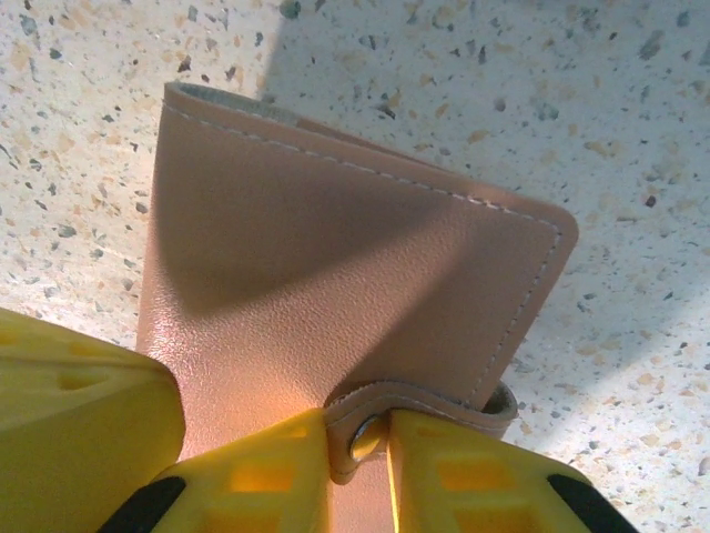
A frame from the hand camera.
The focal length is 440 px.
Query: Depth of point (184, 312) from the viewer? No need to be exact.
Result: It's about 9 cm away.
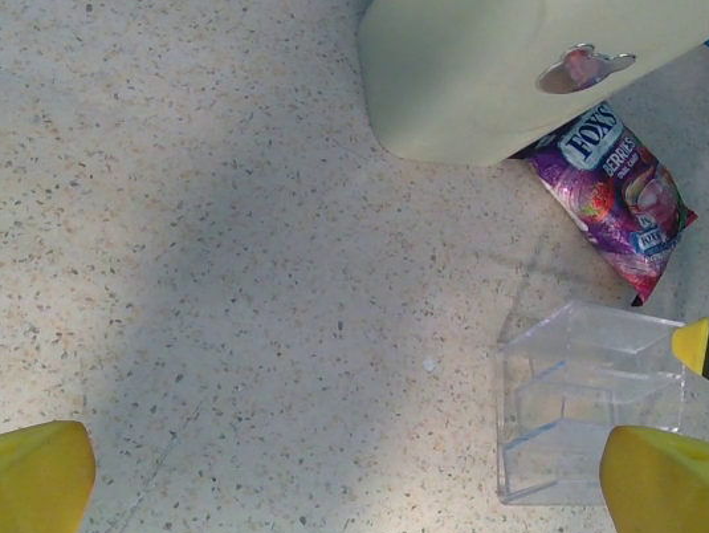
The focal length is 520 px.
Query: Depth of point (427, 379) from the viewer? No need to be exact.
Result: It's about 32 cm away.
